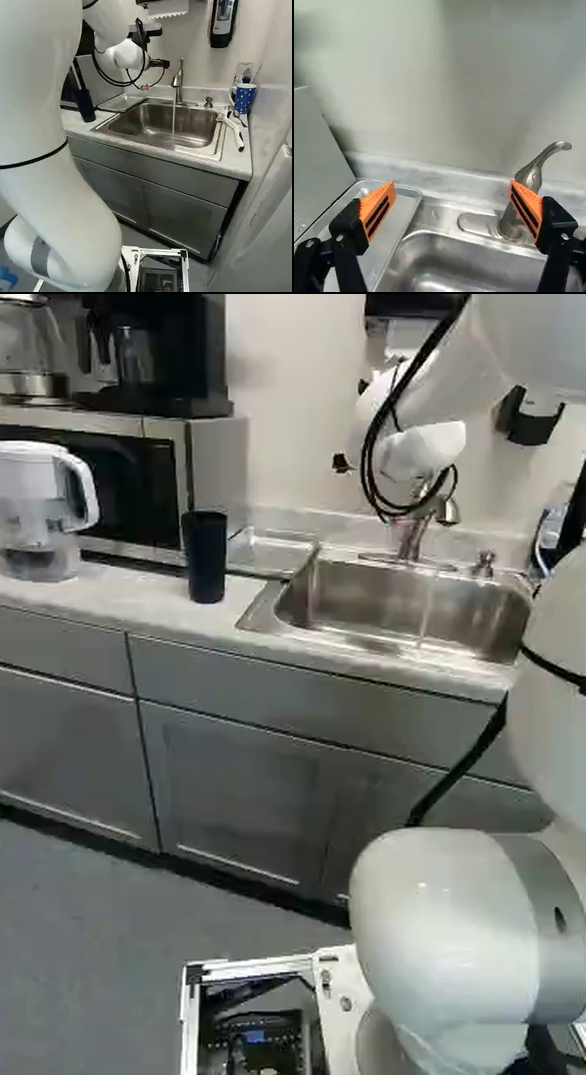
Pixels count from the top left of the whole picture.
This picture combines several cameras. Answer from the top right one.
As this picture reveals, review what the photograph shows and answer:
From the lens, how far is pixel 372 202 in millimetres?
138

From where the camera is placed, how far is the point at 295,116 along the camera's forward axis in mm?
321

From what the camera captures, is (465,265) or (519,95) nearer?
(519,95)

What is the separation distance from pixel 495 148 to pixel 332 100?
466 millimetres

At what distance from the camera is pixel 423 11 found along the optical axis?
26.3cm

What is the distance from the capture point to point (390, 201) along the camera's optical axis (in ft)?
0.571

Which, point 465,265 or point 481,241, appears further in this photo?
point 465,265

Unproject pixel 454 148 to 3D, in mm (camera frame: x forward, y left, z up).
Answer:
(398, -40, -7)

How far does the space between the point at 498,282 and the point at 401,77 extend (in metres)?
0.581

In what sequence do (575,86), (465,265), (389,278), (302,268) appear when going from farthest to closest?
(465,265)
(389,278)
(575,86)
(302,268)

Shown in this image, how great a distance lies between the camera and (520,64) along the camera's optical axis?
258 mm

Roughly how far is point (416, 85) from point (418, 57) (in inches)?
2.22

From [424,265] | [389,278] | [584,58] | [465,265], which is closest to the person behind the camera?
[584,58]

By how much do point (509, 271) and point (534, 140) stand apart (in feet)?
1.102

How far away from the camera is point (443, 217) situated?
0.396 m

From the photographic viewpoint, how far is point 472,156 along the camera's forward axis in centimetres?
39.5

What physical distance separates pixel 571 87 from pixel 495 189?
0.287m

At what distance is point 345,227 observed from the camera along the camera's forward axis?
0.346 ft

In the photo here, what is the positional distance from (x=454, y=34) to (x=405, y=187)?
410 millimetres

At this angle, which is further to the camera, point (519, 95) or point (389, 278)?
point (389, 278)

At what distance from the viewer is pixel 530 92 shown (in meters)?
0.276

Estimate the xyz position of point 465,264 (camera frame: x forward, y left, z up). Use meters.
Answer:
(0.380, -0.069, -0.327)

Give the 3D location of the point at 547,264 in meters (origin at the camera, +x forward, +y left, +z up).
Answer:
(0.080, -0.066, -0.073)
